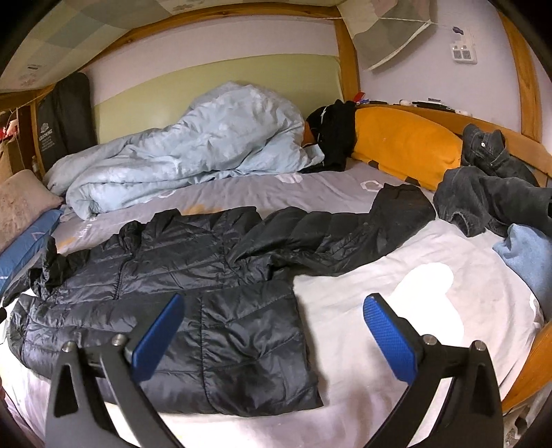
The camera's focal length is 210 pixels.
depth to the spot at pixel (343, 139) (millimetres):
762
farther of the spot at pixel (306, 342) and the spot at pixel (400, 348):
spot at pixel (306, 342)
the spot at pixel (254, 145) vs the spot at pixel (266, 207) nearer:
spot at pixel (266, 207)
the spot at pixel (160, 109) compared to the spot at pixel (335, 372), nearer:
spot at pixel (335, 372)
